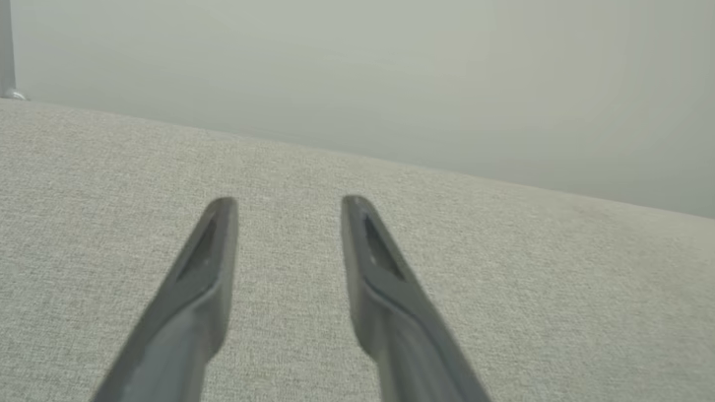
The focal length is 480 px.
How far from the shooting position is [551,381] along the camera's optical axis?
28.8 centimetres

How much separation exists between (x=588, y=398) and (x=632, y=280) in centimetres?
15.4

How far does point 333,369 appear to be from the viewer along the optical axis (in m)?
0.247

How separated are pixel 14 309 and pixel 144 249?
0.076 metres

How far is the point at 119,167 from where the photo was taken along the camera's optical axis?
33.5 centimetres

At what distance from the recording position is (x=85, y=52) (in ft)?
1.959

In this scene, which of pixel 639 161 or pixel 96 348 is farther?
pixel 639 161

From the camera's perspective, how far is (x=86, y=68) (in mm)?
610

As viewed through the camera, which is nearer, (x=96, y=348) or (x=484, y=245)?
(x=96, y=348)

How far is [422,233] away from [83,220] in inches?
9.38

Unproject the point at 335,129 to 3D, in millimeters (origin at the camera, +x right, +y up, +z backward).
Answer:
(-34, 106, -712)

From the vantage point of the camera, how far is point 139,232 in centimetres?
28.2

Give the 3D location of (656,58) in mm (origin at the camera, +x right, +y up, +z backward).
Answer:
(399, 194, -711)

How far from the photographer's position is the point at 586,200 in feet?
1.839

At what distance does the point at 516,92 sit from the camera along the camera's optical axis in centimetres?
71.4

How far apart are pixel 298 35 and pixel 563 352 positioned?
1.584ft

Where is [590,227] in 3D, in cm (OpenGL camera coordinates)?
(20.8, -2.3, -48.0)

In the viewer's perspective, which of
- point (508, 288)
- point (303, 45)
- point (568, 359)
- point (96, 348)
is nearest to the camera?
point (96, 348)

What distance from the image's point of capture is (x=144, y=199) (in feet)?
1.015

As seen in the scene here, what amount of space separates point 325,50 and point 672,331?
0.476 metres

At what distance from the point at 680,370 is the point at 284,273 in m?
0.250

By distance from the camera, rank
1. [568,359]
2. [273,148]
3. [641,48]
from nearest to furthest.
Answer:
[568,359] < [273,148] < [641,48]

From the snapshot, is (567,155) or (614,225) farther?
(567,155)
